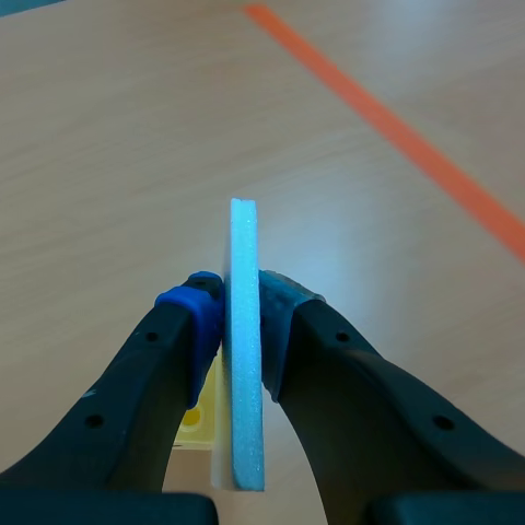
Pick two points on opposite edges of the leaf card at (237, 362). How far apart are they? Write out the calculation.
Physical span ≈ 7.0 cm
Endpoints: (237, 199), (237, 490)
Span in pixels = 490 − 199 = 291 px
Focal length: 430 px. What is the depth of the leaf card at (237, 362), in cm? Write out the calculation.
Distance from the camera = focal length × physical span / span in pixels = 430 × 7.0 / 291 = 10.3 cm
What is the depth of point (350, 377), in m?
0.085
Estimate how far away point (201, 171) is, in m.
0.253
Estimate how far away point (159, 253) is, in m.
0.221
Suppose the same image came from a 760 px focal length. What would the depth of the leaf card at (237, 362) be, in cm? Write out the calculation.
Distance from the camera = focal length × physical span / span in pixels = 760 × 7.0 / 291 = 18.3 cm
